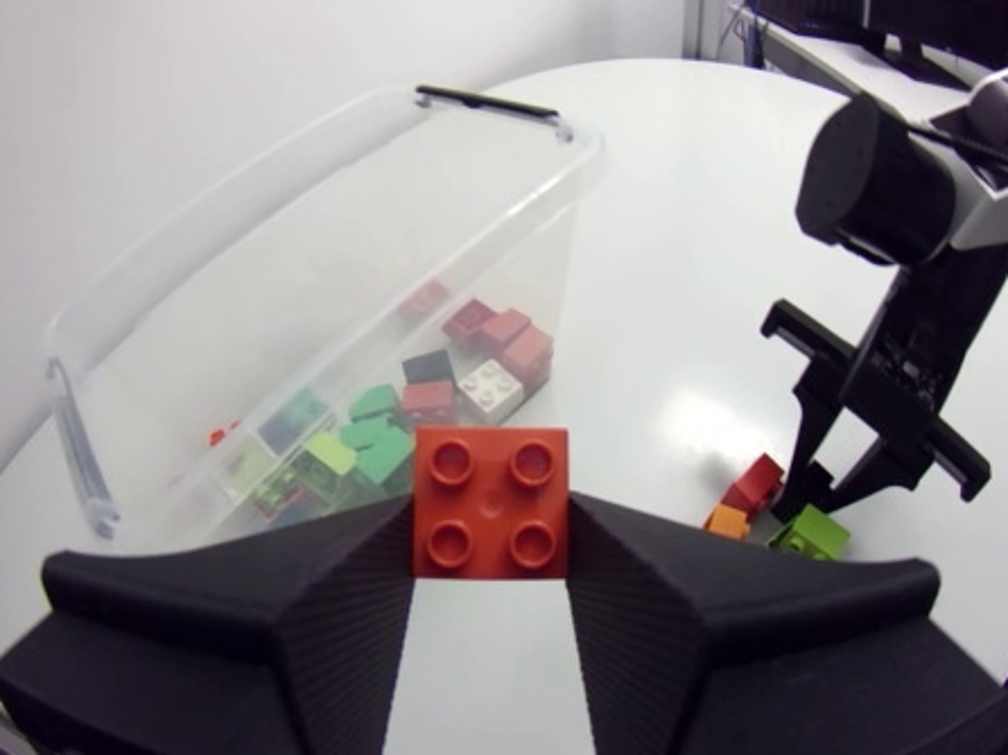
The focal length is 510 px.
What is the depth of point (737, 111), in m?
0.612
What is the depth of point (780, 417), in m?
0.319
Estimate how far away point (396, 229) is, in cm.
37.7
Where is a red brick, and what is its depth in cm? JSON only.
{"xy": [491, 498], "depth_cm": 9.5}
